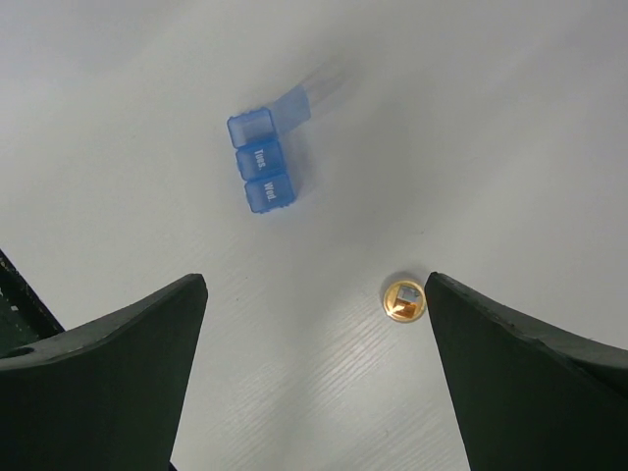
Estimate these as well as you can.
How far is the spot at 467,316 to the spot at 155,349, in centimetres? The distance is about 8.8 cm.
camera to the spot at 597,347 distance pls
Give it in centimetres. It's about 7.8 cm away.
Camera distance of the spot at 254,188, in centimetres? I'd estimate 32.8 cm.
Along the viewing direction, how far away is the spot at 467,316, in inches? That's 4.4 in.
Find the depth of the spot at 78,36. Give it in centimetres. About 35.3 cm.
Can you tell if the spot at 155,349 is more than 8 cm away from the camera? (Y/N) Y.
